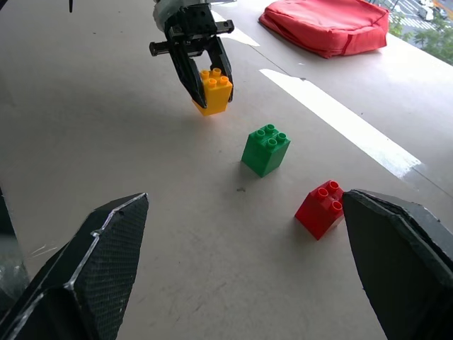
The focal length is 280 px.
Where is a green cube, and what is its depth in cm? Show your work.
Position in the image: (266, 145)
Endpoints: (250, 167), (279, 132)
Apparent size = √((279 - 250)² + (167 - 132)²) = 45 px
True size ≈ 4.6 cm
Distance = focal length · true size / apparent size = 280 · 4.6 / 45 = 28.6 cm
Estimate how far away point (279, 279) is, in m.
0.22
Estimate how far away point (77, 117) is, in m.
0.30
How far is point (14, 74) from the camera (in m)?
0.34
